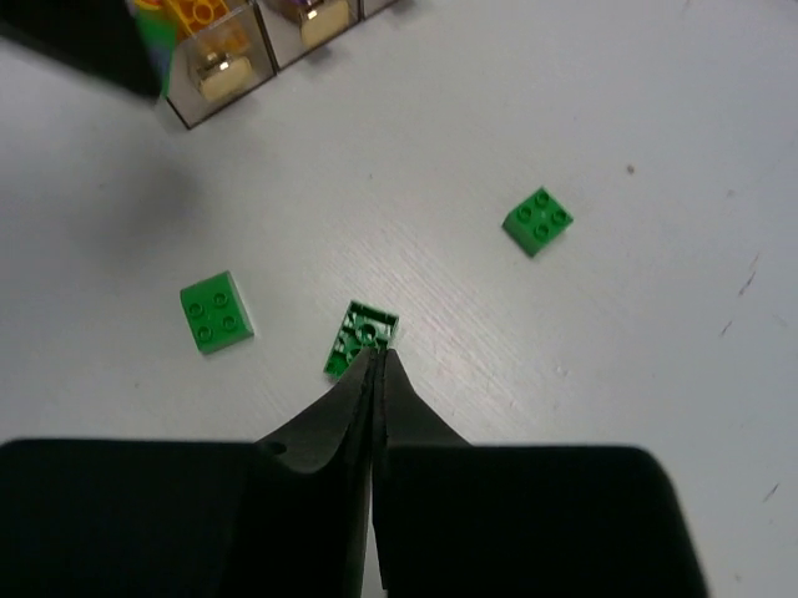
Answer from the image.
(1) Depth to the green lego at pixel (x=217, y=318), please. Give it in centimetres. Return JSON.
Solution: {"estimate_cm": 30}
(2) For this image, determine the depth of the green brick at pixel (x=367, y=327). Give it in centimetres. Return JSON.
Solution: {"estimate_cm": 30}
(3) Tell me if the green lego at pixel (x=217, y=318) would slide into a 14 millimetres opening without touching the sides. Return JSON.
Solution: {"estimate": false}
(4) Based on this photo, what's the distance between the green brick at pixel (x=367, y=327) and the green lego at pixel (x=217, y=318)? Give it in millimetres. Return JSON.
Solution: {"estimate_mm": 93}
